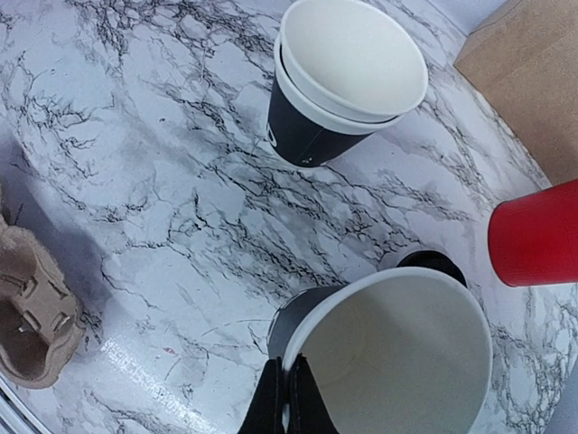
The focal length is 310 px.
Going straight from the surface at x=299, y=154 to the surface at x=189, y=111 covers 11 centimetres.
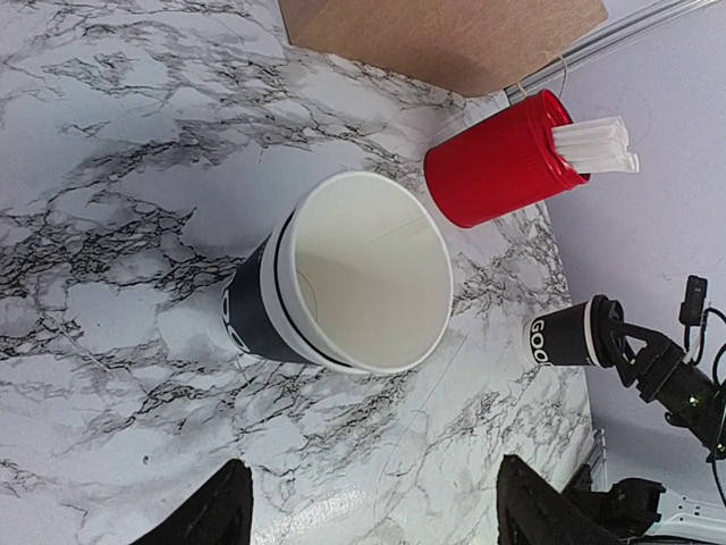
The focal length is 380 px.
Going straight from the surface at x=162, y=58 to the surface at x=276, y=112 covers 11 centimetres.
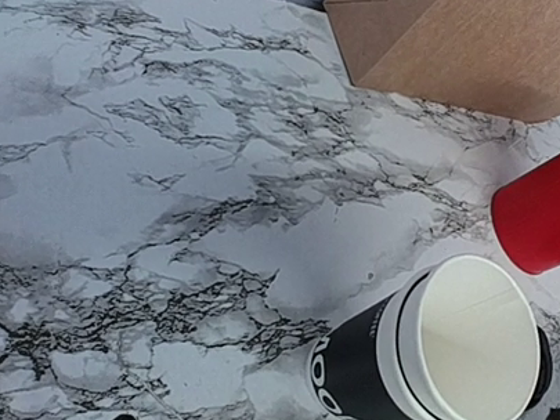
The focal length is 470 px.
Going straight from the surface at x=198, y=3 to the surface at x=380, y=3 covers 16 centimetres.
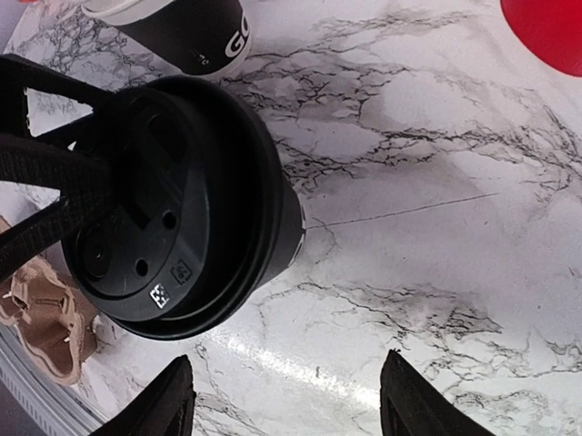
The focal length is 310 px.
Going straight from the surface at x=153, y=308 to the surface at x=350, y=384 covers 15 centimetres.
